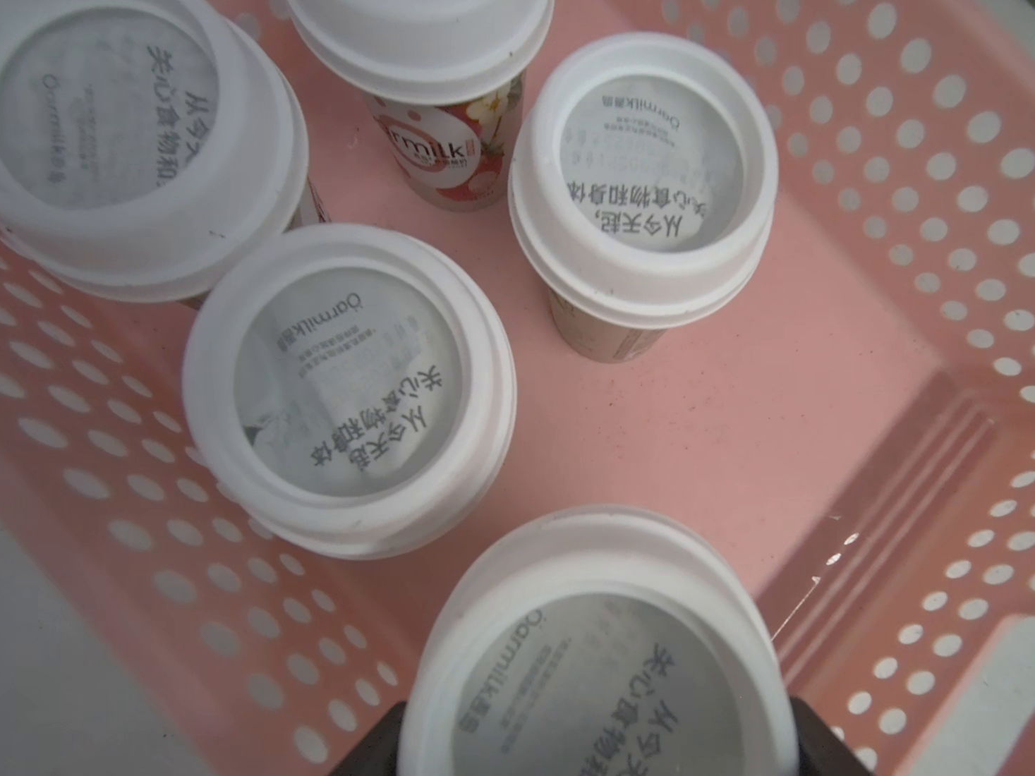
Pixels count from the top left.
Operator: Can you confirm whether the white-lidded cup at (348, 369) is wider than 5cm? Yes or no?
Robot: Yes
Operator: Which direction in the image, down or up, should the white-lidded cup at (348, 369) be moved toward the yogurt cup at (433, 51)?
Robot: Up
